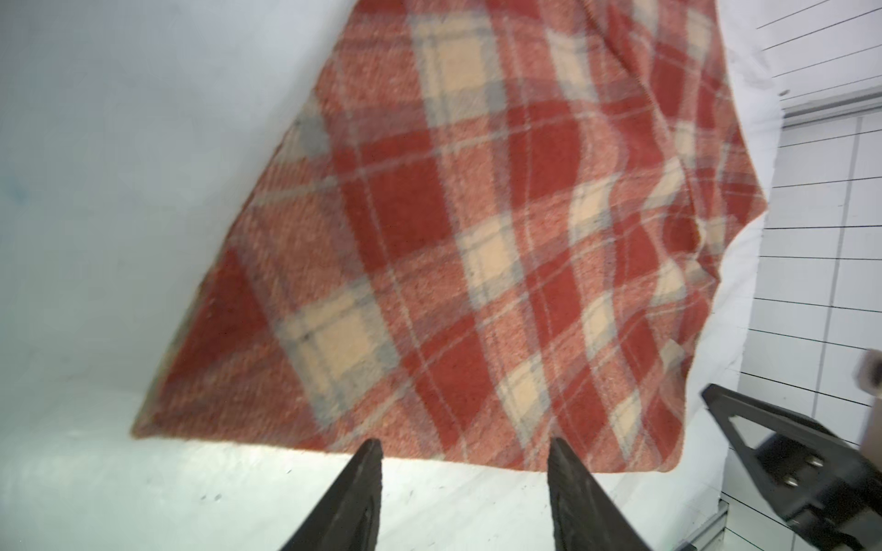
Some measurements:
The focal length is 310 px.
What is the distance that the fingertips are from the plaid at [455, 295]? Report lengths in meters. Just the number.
0.083
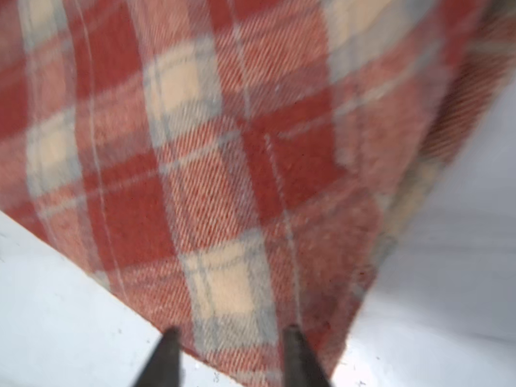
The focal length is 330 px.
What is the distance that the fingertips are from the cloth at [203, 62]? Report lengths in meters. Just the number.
0.113
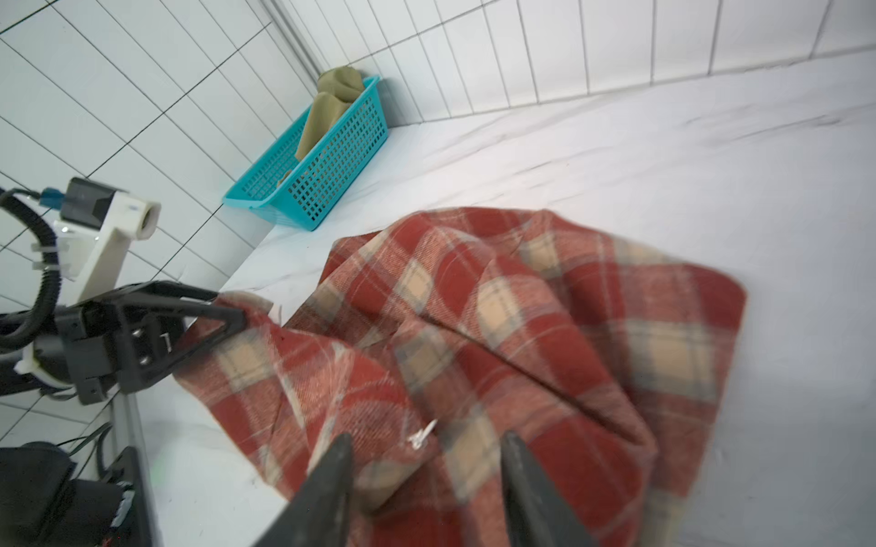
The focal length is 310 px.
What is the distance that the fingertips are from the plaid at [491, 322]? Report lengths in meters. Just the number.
0.134
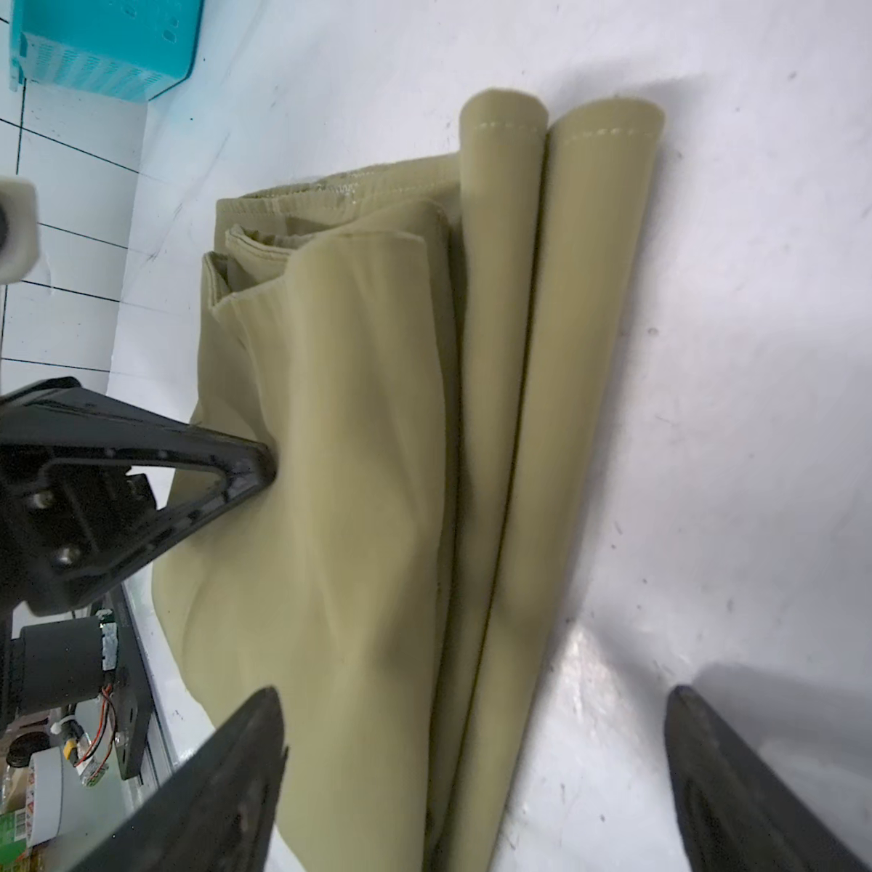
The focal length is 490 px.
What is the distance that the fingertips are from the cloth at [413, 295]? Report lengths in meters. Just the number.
0.082
